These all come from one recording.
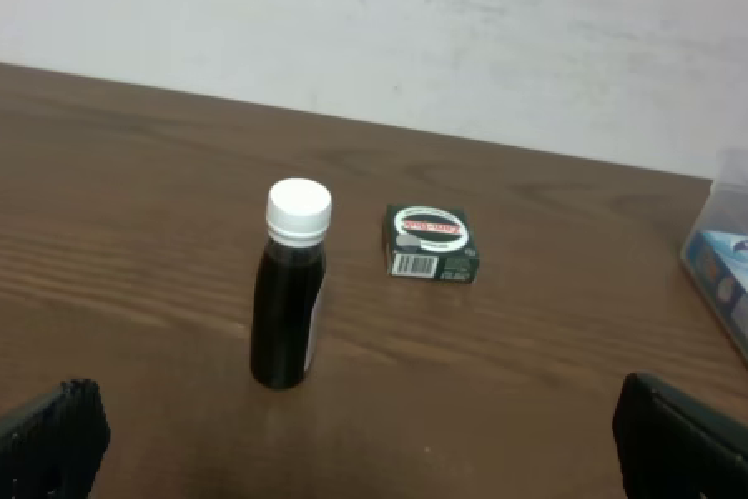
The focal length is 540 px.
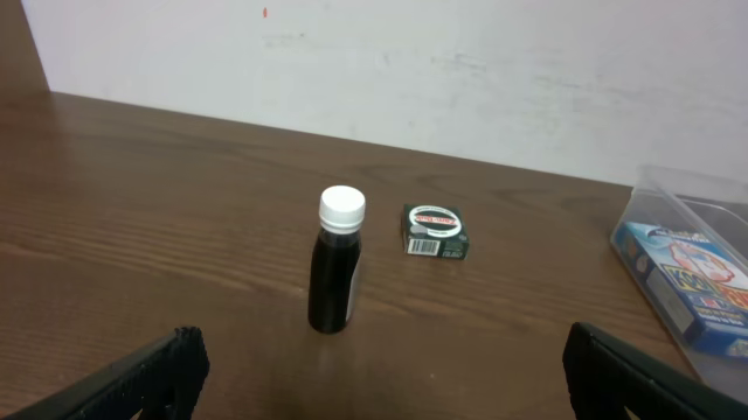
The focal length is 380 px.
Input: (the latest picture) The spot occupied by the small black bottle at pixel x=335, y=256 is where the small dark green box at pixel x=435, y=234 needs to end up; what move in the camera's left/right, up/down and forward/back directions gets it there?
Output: 86 millimetres left, 8 millimetres down and 123 millimetres back
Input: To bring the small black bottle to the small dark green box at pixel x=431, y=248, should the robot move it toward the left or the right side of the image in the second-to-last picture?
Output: right
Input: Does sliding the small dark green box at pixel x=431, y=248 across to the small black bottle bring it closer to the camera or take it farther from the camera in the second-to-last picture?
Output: closer
